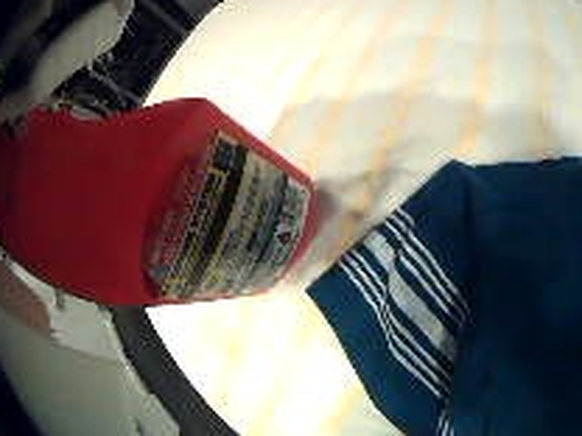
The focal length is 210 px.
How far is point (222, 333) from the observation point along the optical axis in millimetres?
243

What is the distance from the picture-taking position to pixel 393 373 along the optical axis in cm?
12.3

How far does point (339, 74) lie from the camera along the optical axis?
8.27 inches

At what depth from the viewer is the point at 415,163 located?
0.488 feet

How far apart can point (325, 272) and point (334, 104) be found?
17.2 cm

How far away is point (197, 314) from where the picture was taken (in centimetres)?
27.6

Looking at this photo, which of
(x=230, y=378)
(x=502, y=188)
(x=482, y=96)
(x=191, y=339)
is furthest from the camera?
(x=191, y=339)

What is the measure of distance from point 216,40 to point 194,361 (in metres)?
0.74

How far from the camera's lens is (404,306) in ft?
0.41

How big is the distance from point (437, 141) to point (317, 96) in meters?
0.15

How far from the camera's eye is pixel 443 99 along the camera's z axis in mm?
140

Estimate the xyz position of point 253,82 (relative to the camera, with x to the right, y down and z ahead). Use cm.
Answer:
(-7.0, -21.1, 30.2)

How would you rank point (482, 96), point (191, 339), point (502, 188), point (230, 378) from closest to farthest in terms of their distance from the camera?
point (502, 188) < point (482, 96) < point (230, 378) < point (191, 339)

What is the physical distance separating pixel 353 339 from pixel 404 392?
0.06m

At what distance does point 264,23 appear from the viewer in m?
0.36

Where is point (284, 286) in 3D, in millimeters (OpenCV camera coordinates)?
(-8, 66, 202)

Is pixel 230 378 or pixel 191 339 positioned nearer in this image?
pixel 230 378

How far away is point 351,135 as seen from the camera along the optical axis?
187 mm

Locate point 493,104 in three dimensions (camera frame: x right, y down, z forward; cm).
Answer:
(17.2, -10.1, 11.2)

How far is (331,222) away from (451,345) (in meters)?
0.14

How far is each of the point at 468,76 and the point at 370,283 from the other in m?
0.22

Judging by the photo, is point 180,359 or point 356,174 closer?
point 356,174

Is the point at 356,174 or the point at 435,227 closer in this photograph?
the point at 435,227
